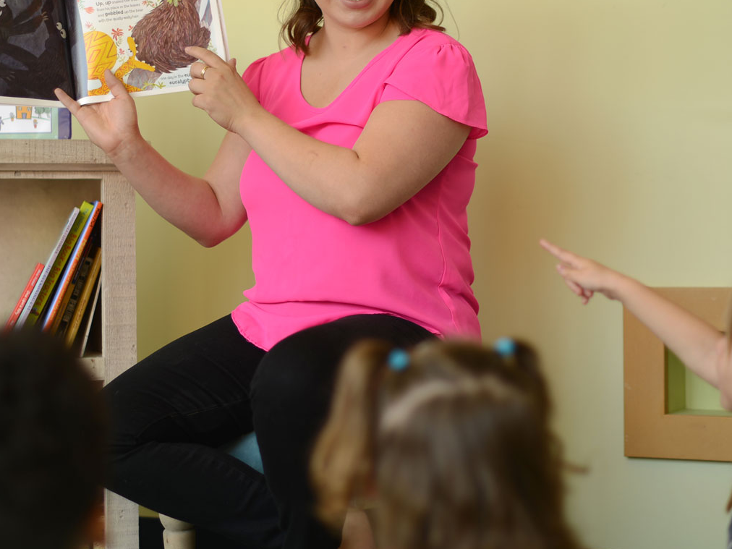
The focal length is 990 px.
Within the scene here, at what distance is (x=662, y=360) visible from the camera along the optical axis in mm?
1898

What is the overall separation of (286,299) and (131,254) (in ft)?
1.15

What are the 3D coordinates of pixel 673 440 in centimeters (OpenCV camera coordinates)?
(58, 31, 190)

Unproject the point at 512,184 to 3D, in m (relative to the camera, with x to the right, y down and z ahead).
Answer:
(0.29, -0.18, 1.99)

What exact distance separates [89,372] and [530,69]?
1.37 metres

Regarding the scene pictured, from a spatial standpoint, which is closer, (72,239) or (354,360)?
(354,360)

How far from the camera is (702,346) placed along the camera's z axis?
1.18 metres

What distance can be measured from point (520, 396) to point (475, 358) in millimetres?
46

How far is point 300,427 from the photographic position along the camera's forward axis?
128 centimetres

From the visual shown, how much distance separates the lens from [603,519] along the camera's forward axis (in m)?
1.95

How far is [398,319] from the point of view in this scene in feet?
4.60

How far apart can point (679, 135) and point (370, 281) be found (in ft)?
2.60

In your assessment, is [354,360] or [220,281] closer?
[354,360]

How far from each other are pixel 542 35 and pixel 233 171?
0.68m

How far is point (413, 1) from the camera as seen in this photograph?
1643 millimetres

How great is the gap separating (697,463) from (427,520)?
4.28 ft

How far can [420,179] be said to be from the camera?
143 cm

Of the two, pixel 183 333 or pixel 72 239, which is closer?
pixel 72 239

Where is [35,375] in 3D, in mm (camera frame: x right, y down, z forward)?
(-251, 77, 748)

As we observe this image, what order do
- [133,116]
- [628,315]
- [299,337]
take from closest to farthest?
1. [299,337]
2. [133,116]
3. [628,315]

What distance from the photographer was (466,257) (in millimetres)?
1550

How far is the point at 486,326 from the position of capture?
202 cm

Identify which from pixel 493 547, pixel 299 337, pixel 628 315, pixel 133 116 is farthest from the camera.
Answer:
pixel 628 315
